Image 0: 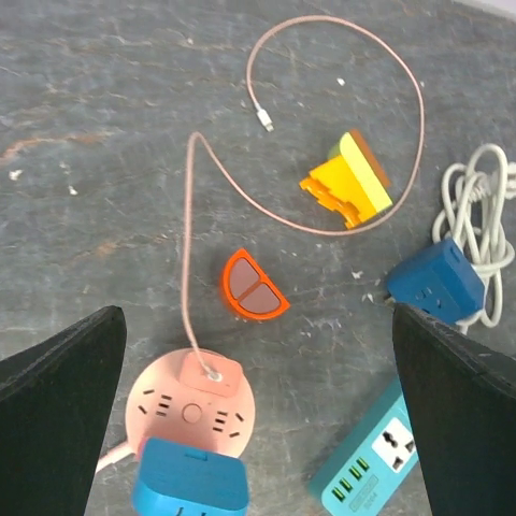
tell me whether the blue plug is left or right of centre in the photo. Right
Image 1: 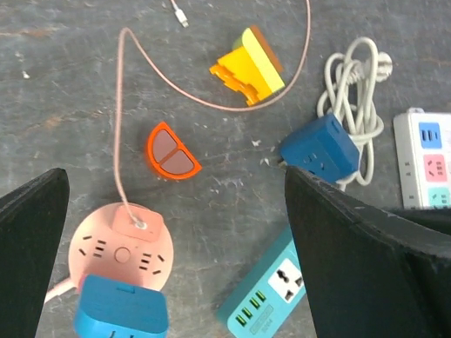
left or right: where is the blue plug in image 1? Right
